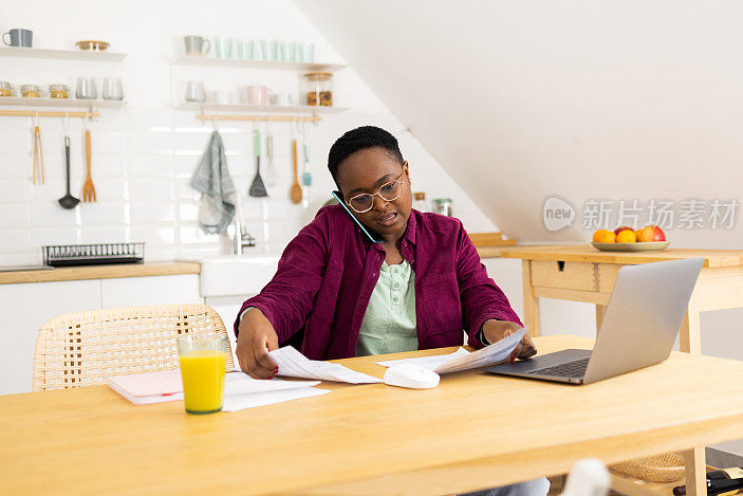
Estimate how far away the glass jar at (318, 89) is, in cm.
388.7
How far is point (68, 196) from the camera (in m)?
3.447
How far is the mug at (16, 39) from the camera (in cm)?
327.5
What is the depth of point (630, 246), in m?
2.672
